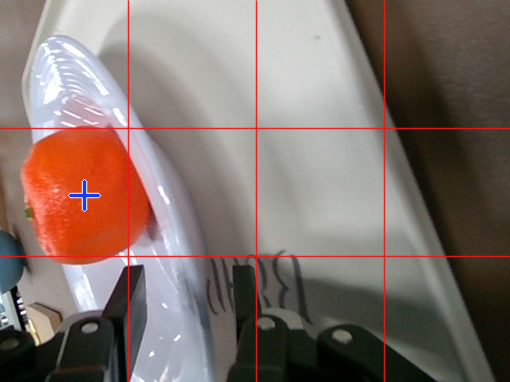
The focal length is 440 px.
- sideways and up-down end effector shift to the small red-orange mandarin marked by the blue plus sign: 5.1 centimeters left, 2.3 centimeters up
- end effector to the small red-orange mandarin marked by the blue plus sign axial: 4.7 centimeters
